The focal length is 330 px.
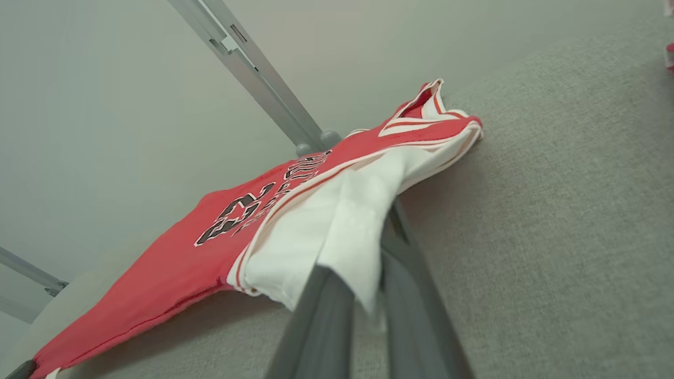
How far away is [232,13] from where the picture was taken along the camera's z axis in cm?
56.6

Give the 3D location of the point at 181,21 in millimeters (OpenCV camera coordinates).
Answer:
(-274, -295, 580)

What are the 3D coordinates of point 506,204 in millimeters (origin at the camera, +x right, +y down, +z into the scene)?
(95, 9, 182)

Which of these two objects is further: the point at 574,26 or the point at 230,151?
the point at 230,151

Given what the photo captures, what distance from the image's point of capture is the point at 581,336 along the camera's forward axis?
12.5cm

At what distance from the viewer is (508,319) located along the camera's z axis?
14.4 cm

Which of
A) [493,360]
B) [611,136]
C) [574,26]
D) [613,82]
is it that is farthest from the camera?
[574,26]

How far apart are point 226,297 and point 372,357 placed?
0.455ft

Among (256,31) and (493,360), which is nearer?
(493,360)

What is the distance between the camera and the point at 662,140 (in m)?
0.155

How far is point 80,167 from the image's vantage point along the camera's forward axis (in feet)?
2.712

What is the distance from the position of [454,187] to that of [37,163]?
1005 millimetres

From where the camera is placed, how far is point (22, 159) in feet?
2.656

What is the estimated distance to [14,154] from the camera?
79.8 centimetres

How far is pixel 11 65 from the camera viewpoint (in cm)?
64.6

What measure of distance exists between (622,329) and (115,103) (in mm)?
843

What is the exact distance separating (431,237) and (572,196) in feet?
0.251

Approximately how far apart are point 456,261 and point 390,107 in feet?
1.731

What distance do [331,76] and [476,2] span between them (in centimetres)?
28.3

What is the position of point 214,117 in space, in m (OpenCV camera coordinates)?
(-0.257, -0.151, 0.709)

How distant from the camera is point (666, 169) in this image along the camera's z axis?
0.145 m

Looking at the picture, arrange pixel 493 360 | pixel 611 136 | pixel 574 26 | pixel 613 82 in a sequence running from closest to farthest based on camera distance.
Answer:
pixel 493 360 < pixel 611 136 < pixel 613 82 < pixel 574 26

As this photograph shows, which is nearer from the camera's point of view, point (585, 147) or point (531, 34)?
point (585, 147)
